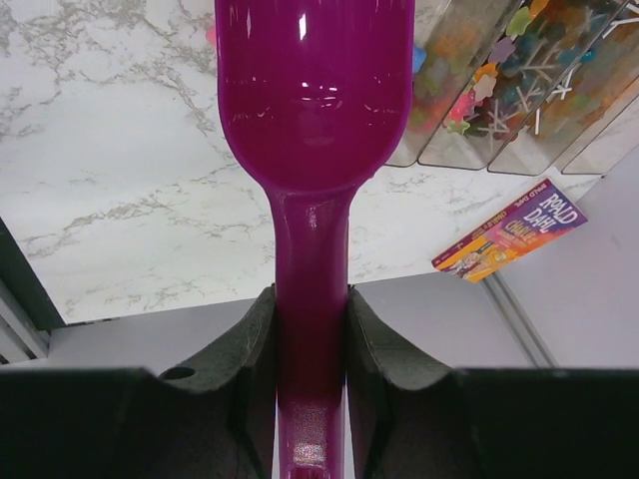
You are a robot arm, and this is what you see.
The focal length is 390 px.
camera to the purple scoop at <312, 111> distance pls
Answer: 4.2 in
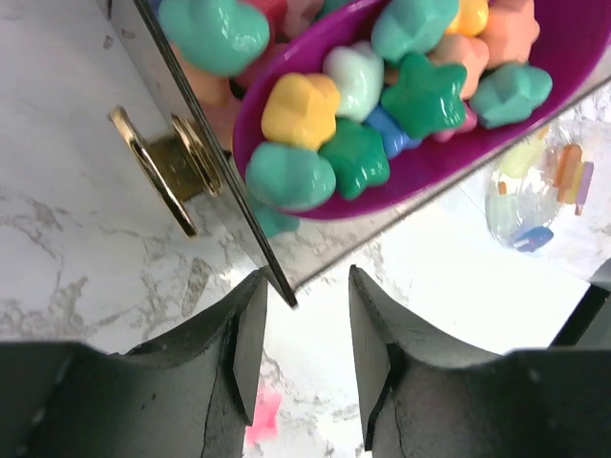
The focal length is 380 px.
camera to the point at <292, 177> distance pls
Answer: 3.7 in
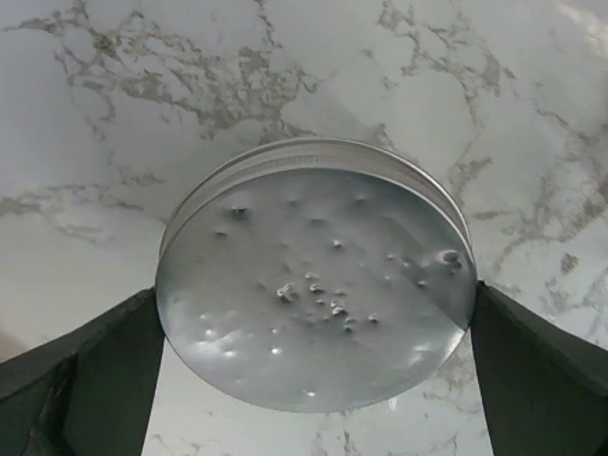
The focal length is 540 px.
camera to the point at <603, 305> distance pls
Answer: 7.6 in
